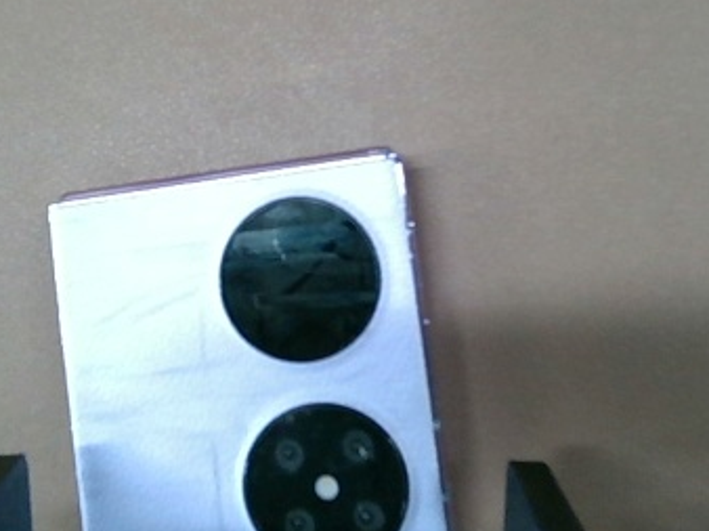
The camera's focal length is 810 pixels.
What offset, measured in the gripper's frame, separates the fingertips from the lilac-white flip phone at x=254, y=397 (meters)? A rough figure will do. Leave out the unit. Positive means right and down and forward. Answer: +0.00, -0.02, +0.00
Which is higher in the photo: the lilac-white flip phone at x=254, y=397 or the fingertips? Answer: the lilac-white flip phone at x=254, y=397
